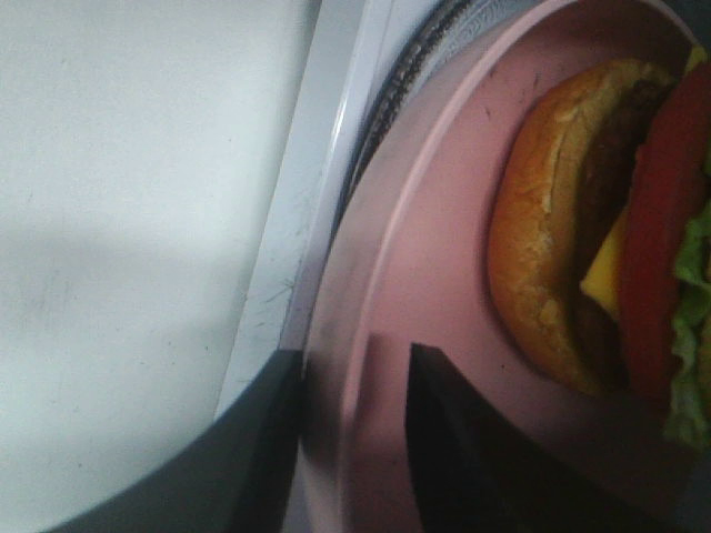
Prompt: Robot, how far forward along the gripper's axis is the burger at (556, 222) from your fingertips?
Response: 0.056 m

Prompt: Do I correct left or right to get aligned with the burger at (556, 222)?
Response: Right

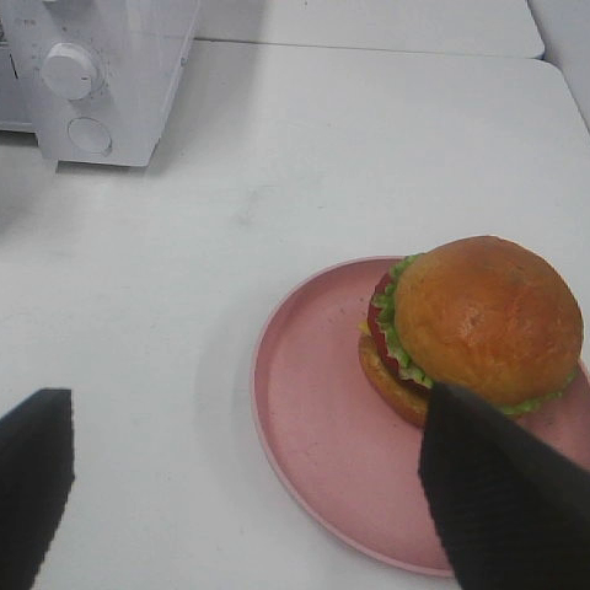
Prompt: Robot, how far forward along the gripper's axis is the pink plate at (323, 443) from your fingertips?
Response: 0.209 m

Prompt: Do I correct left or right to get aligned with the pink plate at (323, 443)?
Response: Right

